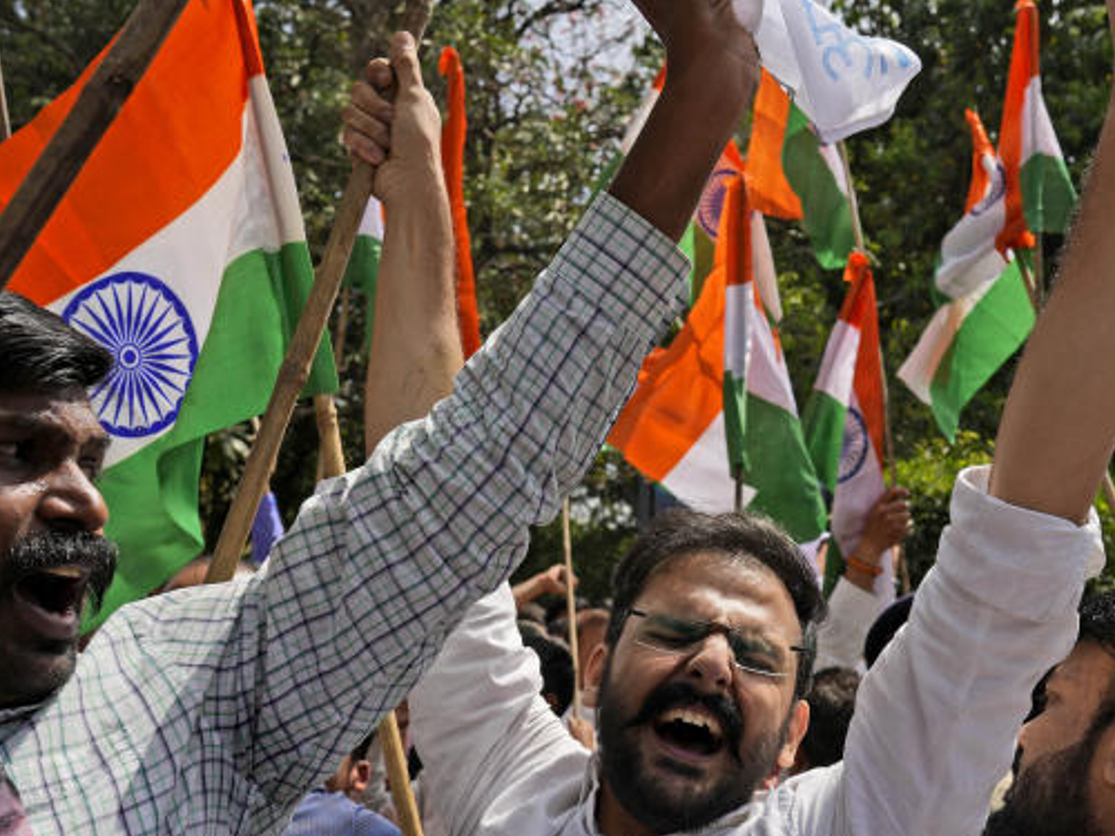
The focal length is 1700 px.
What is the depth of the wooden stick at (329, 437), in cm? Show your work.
Endpoints: (327, 393), (331, 477)
Actual size ≈ 13.4 cm
Size in pixels = √((331 − 327)² + (477 − 393)²) = 84 px
Depth = focal length × actual size ÷ size in pixels = 1700 × 13.4 ÷ 84 = 271.2 cm
